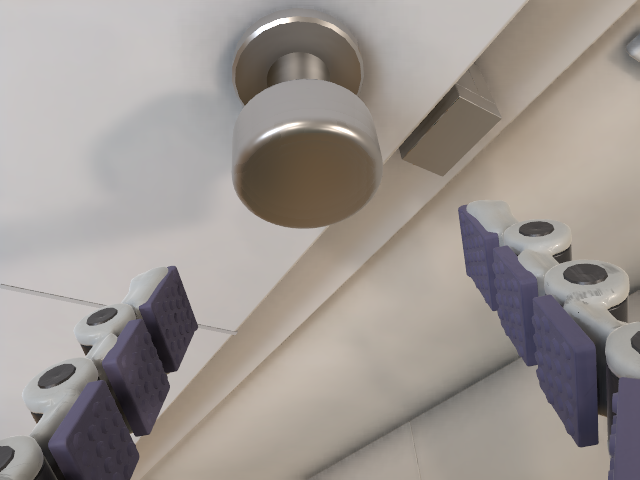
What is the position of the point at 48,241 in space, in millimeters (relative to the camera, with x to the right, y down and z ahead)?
(-139, 1, 273)

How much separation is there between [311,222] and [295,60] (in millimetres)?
59

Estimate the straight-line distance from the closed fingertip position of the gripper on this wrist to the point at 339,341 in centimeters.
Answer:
35.5

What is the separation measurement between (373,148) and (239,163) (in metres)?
0.040

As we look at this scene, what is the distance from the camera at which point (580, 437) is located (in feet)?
0.309

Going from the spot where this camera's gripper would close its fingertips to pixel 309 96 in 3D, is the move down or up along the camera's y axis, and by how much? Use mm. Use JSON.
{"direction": "up", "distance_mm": 56}

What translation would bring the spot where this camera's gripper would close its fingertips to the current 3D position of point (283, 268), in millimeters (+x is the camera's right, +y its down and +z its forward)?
(-22, 3, 159)

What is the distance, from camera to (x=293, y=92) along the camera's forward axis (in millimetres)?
158

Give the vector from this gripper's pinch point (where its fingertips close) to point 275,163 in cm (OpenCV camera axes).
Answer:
(-1.4, -3.7, 1.0)

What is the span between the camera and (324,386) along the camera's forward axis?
0.570 metres

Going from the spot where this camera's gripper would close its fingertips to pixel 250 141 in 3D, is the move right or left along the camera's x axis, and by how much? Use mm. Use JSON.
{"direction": "left", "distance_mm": 21}

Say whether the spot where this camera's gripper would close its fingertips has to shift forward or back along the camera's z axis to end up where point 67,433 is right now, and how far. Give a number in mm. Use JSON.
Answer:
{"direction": "back", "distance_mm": 53}

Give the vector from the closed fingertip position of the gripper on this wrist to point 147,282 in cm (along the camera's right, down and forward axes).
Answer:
(-4.9, -0.2, 0.1)

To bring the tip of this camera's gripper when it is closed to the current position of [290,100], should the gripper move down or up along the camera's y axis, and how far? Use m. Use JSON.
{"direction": "up", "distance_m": 0.054}

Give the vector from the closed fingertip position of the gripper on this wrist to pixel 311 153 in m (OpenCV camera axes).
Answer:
(-0.003, -0.039, 0.008)

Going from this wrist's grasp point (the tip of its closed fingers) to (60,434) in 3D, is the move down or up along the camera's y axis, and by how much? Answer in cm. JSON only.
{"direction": "down", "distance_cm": 2.1}

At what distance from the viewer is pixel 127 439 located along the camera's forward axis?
114 millimetres

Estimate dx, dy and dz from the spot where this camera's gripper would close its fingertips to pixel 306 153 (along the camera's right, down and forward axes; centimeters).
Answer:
(-0.5, -3.9, 0.8)

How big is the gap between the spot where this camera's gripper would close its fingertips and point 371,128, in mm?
53

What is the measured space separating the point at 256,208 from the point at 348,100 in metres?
0.045
